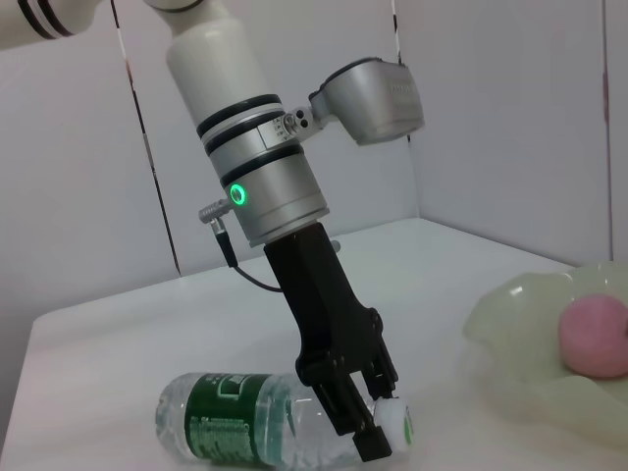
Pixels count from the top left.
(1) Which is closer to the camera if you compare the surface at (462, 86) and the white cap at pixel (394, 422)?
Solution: the white cap at pixel (394, 422)
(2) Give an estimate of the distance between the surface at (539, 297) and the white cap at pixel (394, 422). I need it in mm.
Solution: ~199 mm
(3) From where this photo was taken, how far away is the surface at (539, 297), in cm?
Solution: ~50.5 cm
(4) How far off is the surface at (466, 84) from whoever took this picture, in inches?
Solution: ~30.7 in
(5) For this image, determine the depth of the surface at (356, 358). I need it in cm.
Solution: ~35.0 cm
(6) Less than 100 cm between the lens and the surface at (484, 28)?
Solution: yes
